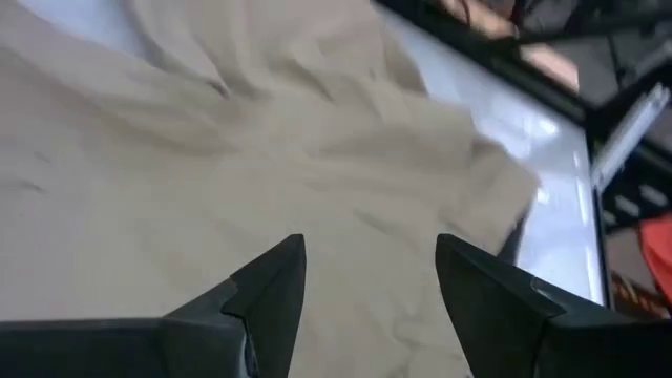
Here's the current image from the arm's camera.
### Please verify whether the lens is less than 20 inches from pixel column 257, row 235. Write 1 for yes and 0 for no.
1

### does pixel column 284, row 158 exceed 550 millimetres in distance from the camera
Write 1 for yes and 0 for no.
0

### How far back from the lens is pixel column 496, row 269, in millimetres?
About 78 millimetres.

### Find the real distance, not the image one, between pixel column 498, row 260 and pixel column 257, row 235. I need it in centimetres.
21.6 centimetres

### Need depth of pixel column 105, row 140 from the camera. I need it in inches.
10.7 inches from the camera.

